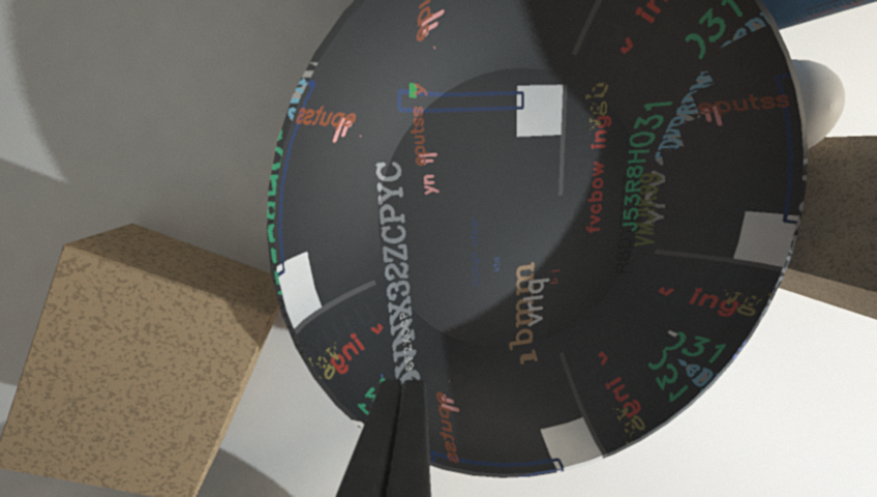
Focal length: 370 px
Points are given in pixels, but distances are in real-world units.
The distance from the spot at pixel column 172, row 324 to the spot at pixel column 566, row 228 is 18.0 cm.
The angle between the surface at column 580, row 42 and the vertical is 43 deg.
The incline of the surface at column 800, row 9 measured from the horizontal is 90 deg.
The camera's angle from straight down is 18 deg.
